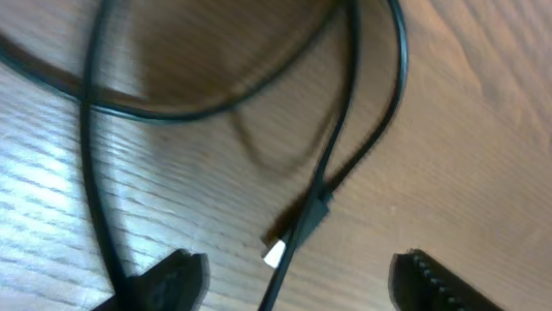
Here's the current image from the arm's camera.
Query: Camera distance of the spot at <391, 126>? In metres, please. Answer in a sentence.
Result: From the viewpoint of this photo, the spot at <391, 126> is 0.174 m away.
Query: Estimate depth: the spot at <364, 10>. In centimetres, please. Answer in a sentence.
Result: From the lens, the spot at <364, 10> is about 15.1 cm away.
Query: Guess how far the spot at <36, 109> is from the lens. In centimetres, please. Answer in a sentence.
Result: The distance between the lens and the spot at <36, 109> is 12.4 cm.
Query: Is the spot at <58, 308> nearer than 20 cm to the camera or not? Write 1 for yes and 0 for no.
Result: 1
